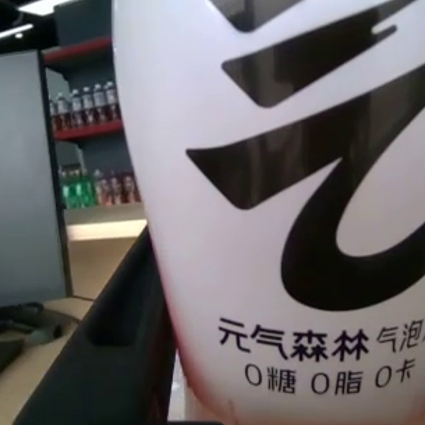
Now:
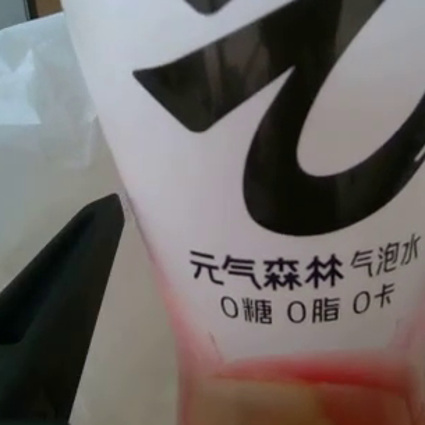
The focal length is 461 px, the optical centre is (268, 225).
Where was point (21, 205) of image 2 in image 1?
out of view
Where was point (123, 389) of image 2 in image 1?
out of view
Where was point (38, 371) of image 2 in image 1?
on the gripper
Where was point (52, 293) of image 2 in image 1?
on the gripper
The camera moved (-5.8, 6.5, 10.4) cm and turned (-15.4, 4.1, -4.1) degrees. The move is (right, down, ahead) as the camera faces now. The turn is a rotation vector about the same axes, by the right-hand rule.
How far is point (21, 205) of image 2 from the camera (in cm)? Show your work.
Same point in image 1: out of view, so can't triangulate
Estimated depth ≈ 11.3 cm
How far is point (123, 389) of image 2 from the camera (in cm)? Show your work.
Same point in image 1: out of view, so can't triangulate
Estimated depth ≈ 16.1 cm
